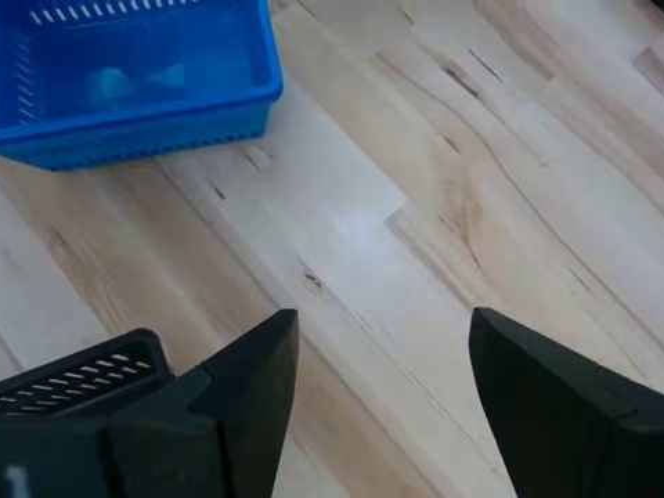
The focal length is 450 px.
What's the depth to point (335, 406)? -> 23.9 cm.
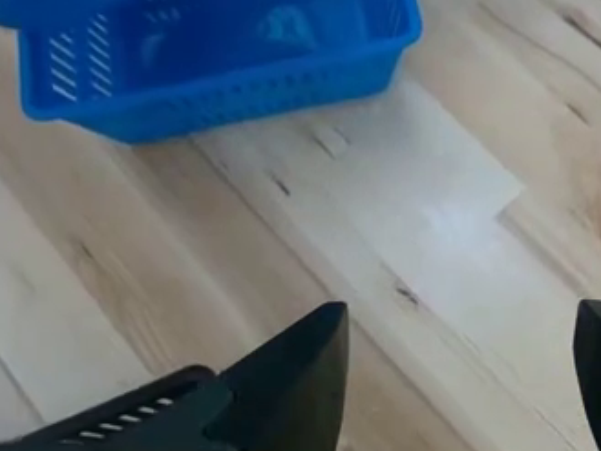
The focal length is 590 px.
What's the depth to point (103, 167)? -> 30.1 cm.
